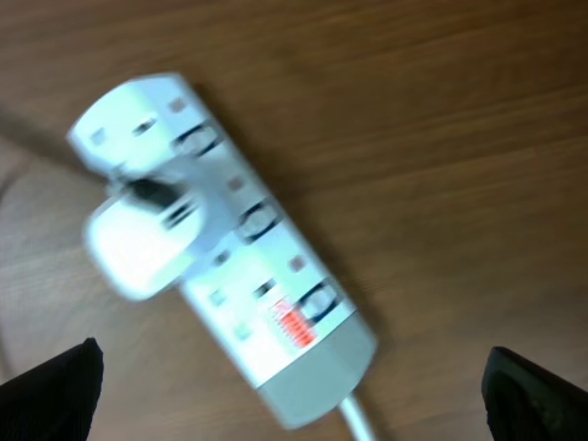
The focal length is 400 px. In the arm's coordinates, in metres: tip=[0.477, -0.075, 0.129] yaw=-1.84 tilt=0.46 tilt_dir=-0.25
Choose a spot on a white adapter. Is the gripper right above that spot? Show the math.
White adapter: at (137, 239)
Spot straight below the gripper: (296, 292)
Offset right in the image ≈ -0.072 m
Offset up in the image ≈ 0.029 m
Image right, in the arm's axes = (cos(yaw), sin(yaw)) = (cos(-1.84), sin(-1.84)) = (-0.266, -0.964)
Image up, in the arm's axes = (-sin(yaw), cos(yaw)) = (0.964, -0.266)
Move = offset right * image right + offset up * image up = -0.072 * (-0.266, -0.964) + 0.029 * (0.964, -0.266) = (0.047, 0.062) m
Goal = tip + move = (0.477, -0.075) + (0.047, 0.062) = (0.524, -0.013) m
Length of the move = sqrt(0.047^2 + 0.062^2) = 0.078 m
Lined up (within 0.02 m)? 0.078 >= 0.02, so no
